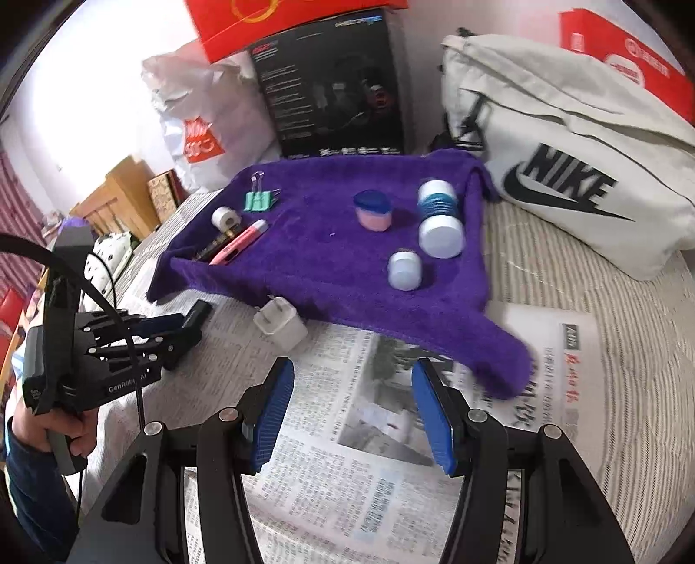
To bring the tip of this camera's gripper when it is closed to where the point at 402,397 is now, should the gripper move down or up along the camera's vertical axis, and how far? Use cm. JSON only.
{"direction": "down", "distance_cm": 2.8}

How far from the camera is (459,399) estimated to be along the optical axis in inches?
3.37

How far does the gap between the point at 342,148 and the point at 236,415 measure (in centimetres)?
39.3

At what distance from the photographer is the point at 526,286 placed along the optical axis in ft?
0.622

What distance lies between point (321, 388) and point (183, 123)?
1.517 feet

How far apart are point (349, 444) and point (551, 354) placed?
0.486ft

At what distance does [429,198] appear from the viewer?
220 mm

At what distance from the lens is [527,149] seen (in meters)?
0.184

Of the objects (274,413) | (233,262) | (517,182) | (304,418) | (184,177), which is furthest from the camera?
(184,177)

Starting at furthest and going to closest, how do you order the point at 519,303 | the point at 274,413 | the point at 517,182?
the point at 517,182, the point at 519,303, the point at 274,413

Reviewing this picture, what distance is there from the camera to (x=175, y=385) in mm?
191

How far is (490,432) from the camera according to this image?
0.217 ft

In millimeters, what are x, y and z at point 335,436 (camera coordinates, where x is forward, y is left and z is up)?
(151, 12, -88)

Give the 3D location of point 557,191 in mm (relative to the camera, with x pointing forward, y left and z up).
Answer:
(186, -192, 98)

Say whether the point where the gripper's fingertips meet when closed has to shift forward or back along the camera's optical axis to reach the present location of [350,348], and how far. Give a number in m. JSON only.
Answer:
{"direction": "forward", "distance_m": 0.059}

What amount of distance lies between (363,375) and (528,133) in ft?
0.840

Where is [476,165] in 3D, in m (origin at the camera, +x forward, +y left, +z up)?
(0.232, -0.126, 0.135)

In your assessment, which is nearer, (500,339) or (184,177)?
(500,339)

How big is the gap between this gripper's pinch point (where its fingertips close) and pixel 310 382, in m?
0.062

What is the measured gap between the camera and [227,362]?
0.650 ft

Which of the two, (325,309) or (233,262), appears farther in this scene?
(233,262)

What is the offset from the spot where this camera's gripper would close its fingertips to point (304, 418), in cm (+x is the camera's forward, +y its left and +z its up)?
(3.2, 3.4, -4.5)

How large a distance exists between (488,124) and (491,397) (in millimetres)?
244

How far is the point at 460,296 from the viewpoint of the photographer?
6.04 inches

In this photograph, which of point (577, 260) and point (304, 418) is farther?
point (577, 260)

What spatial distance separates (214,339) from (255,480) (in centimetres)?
13.0

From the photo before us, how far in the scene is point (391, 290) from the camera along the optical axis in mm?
207
